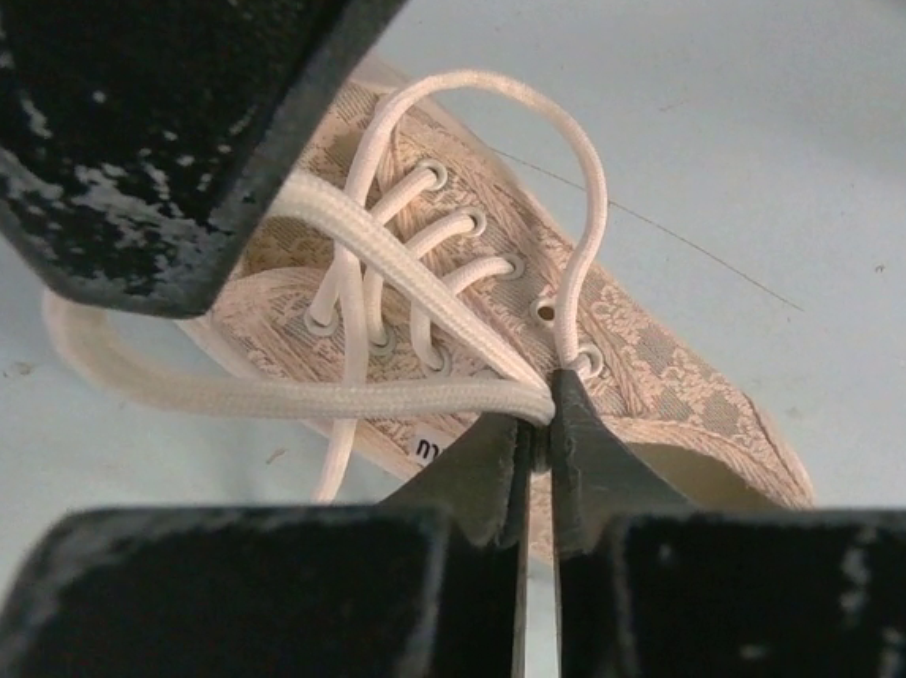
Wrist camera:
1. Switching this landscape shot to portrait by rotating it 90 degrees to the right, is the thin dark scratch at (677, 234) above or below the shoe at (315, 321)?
Below
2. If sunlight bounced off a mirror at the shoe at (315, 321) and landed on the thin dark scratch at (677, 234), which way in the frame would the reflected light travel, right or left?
Right
